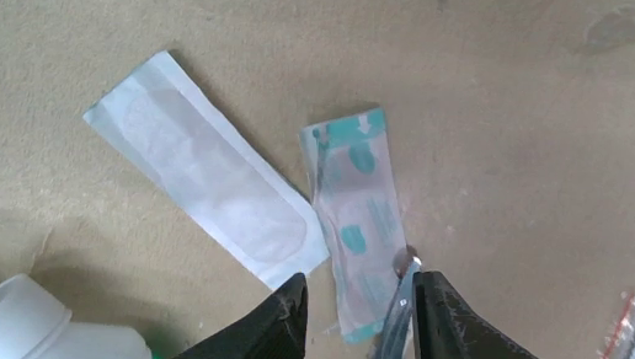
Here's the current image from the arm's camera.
The depth of the table at column 631, row 140 is 7.3 inches.
In this image, the depth of the white strip at column 206, row 177 is roughly 7.0 inches.
Seen from the camera, point column 586, row 71 lies at a depth of 6.9 inches.
In this image, the depth of point column 32, row 32 is roughly 6.5 inches.
The depth of the teal-printed plaster at column 357, row 214 is 7.3 inches.
From point column 32, row 32 to point column 615, row 96 it is 7.4 inches.
From the viewpoint of this photo, point column 480, row 280 is 8.0 inches away.
